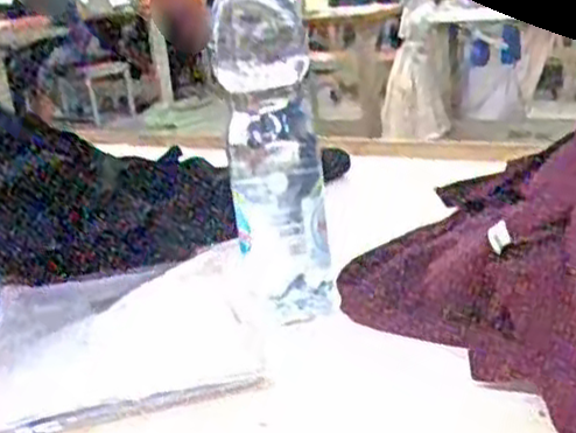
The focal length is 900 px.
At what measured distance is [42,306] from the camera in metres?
0.858

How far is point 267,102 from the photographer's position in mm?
776

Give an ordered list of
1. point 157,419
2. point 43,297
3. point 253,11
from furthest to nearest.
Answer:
point 43,297
point 253,11
point 157,419

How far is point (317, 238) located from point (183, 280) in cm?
15.8

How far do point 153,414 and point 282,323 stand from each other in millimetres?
183

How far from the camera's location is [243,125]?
0.782m

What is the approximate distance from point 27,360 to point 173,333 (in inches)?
4.88

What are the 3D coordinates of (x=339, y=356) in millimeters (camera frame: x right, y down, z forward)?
(43, 116, 742)

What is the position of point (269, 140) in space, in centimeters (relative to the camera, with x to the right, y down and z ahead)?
(-1.6, -6.6, 79.4)

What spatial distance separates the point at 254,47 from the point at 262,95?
0.040 metres

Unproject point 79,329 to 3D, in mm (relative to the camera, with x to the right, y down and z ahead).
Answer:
(-187, 102, 814)

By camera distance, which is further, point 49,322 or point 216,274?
point 216,274

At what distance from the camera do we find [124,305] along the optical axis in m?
0.851

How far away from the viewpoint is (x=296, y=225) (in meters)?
0.825

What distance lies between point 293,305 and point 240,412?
0.190 metres

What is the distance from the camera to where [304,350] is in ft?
2.496

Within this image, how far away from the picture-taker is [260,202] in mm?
813

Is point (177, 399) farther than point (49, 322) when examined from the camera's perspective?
No

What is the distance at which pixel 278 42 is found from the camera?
781 mm

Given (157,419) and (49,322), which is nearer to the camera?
(157,419)

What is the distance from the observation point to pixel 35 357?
76.8cm

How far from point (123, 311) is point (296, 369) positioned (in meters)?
0.201

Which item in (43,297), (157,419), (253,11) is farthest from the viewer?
(43,297)
